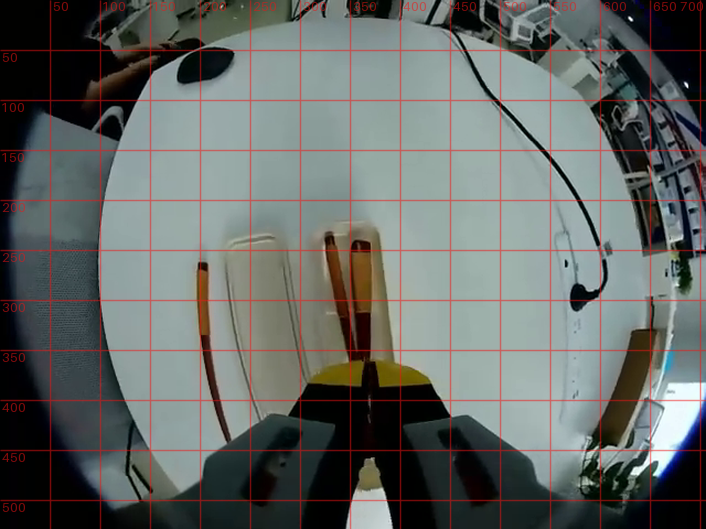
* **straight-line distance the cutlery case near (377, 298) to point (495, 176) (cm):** 19.0
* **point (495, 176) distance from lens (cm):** 22.3
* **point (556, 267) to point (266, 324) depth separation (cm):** 5.3
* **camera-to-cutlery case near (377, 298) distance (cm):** 18.4
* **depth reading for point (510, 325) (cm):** 19.9
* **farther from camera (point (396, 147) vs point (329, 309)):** point (396, 147)
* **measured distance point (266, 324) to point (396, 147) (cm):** 19.9
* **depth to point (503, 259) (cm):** 20.8
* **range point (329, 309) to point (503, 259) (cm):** 17.6
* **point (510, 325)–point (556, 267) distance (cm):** 11.1
